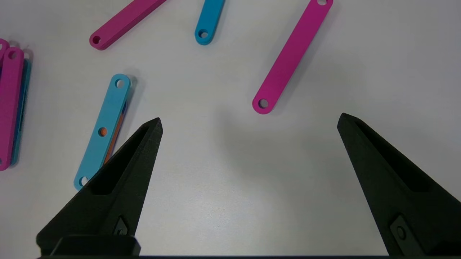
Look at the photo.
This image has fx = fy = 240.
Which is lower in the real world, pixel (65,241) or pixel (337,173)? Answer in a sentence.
It's pixel (337,173).
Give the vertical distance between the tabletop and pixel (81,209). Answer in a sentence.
Its height is 15.2 centimetres.
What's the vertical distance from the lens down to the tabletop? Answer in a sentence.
The camera is at 22.1 centimetres.
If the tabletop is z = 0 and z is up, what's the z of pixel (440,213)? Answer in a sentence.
Its height is 14.4 centimetres.
